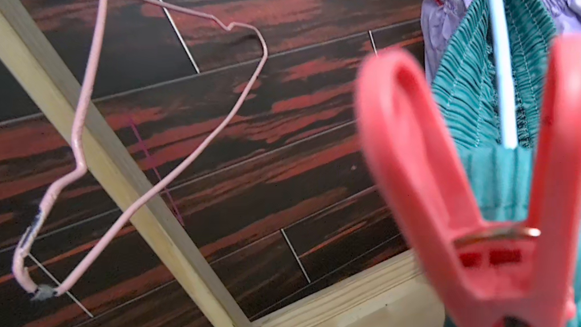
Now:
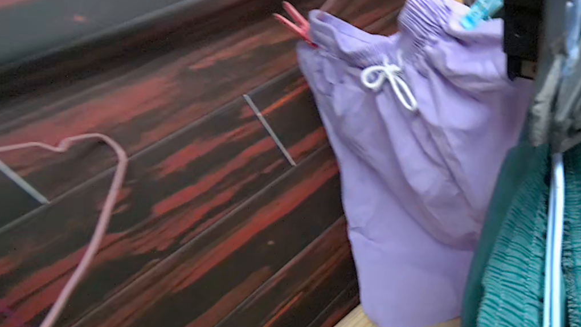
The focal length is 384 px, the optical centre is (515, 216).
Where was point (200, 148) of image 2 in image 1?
[322, 66]
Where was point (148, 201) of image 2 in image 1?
[271, 98]
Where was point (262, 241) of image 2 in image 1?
[346, 164]
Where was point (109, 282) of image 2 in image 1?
[223, 155]
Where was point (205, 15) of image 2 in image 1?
out of view
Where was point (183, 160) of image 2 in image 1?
[306, 72]
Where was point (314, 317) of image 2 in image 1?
[368, 249]
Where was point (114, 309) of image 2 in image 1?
[220, 180]
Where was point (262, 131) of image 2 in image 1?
hidden
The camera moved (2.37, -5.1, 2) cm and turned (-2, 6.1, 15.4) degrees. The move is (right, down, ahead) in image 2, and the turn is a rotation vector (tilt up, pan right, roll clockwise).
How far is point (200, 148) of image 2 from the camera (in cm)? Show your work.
Same point in image 1: (322, 66)
Lens distortion: small, but non-square pixels can throw off triangulation
Depth ≈ 49.3 cm
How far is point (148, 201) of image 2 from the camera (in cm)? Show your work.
Same point in image 1: (271, 98)
Lens distortion: small, but non-square pixels can throw off triangulation
Depth ≈ 46.1 cm
